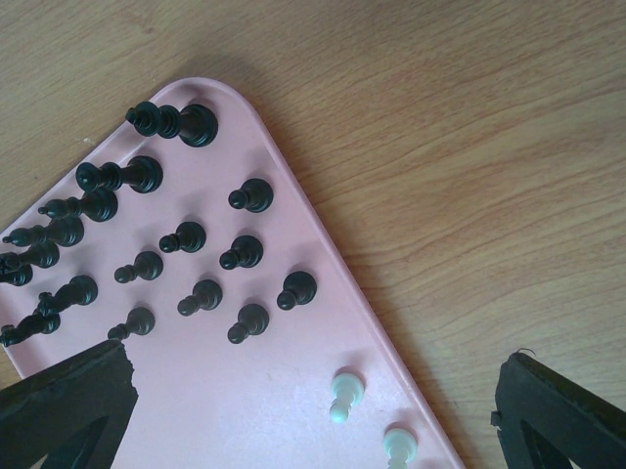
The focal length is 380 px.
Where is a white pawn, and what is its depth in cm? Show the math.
Position in the image: (348, 390)
Opposite edges: (333, 397), (362, 399)
Span in pixels = sqrt((362 - 333)^2 + (399 - 397)^2) = 29 px
Physical span ≈ 1.4 cm
Depth = focal length * physical span / span in pixels = 380 * 1.4 / 29 = 18.3 cm
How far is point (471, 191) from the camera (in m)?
0.15
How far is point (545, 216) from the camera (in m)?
0.15
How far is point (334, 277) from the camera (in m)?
0.17
